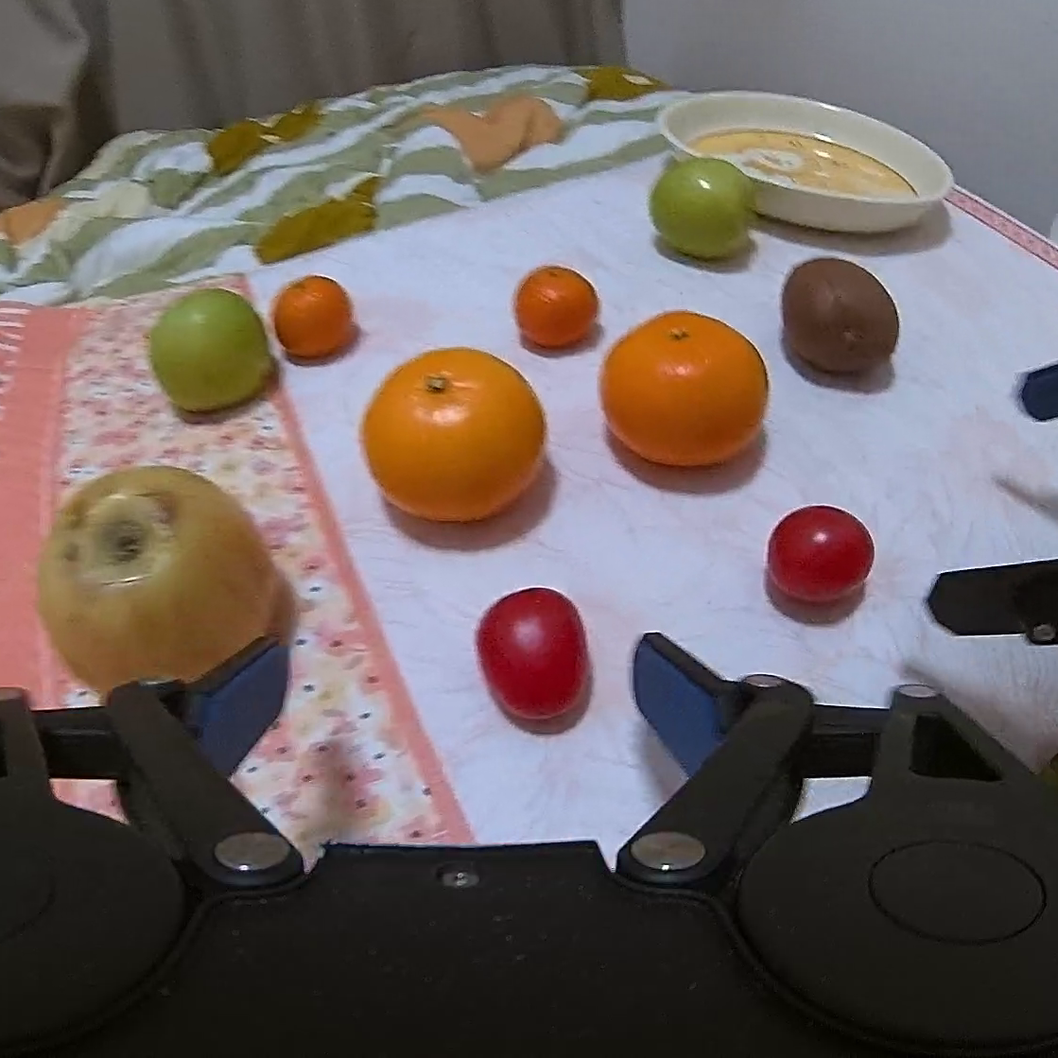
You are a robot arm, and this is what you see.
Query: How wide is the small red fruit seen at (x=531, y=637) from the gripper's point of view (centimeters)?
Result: 2.8 centimeters
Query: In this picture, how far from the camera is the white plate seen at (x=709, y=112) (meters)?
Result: 0.433 meters
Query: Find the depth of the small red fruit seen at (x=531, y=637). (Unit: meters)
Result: 0.177 meters
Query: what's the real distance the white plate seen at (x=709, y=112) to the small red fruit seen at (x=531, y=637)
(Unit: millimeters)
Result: 430 millimeters
